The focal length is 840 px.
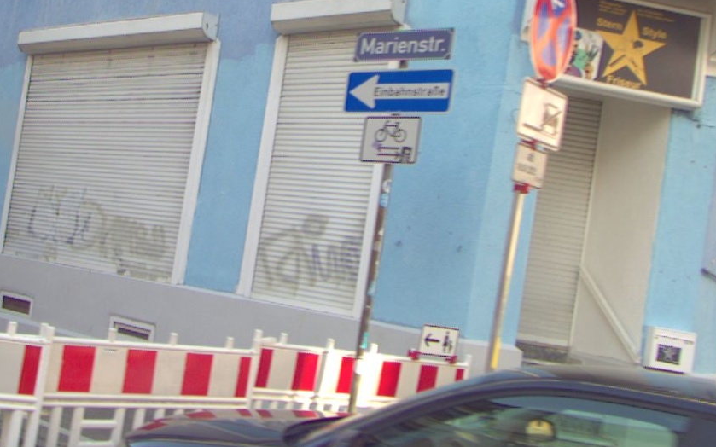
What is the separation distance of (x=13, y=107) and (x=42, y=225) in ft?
5.98

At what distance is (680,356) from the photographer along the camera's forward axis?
297 inches

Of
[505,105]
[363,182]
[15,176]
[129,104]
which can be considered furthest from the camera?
[15,176]

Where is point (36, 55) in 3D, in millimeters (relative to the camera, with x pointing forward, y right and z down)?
(10722, -4275, -2180)

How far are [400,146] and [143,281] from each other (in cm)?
450

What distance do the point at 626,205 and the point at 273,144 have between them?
3.32 metres

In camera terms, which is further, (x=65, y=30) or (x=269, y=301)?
(x=65, y=30)

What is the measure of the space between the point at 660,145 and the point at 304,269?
3.26m

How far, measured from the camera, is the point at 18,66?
1093 centimetres

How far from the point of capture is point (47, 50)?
10548 mm

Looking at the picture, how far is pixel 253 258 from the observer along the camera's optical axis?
332 inches

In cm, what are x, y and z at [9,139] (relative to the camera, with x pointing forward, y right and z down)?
(1084, -471, -111)

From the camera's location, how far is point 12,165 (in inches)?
424

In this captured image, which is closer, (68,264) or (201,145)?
(201,145)

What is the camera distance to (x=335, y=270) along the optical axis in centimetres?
794

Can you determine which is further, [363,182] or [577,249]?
[577,249]

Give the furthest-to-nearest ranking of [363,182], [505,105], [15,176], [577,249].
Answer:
1. [15,176]
2. [577,249]
3. [363,182]
4. [505,105]

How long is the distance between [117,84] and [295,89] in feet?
8.69

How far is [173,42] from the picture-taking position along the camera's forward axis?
9.45m

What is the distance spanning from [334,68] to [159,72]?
240 centimetres

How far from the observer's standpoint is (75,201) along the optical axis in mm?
9944

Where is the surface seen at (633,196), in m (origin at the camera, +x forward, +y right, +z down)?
(8.19, 2.43, -0.23)

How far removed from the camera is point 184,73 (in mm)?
9311
